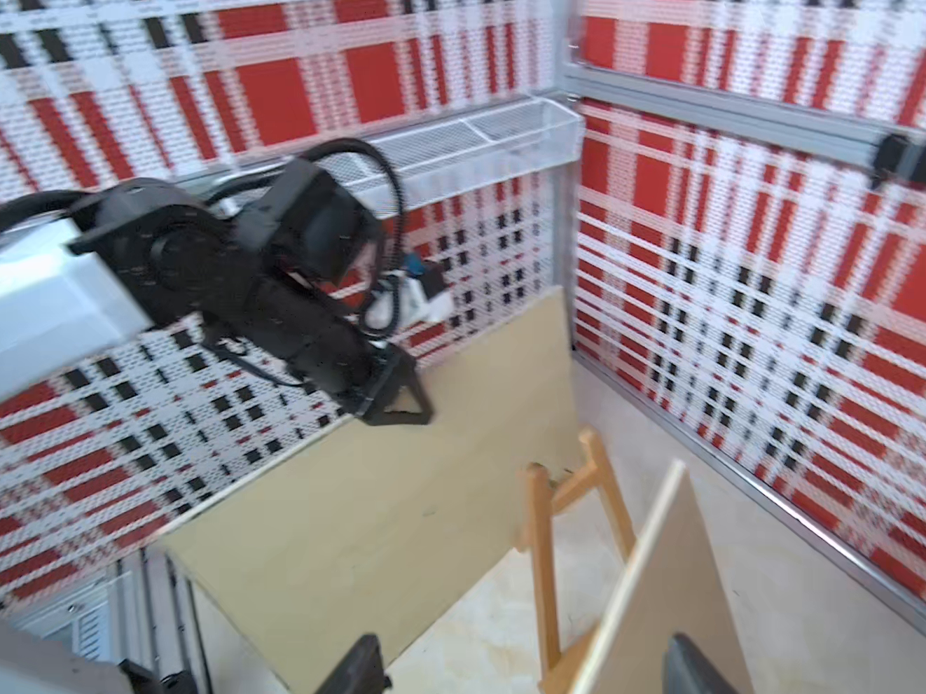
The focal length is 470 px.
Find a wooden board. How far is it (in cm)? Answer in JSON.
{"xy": [354, 540], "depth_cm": 46.4}
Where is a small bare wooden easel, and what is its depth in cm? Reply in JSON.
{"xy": [550, 497], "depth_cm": 43.9}
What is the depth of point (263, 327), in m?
0.328
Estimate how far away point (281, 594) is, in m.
0.427
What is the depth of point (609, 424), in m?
0.815
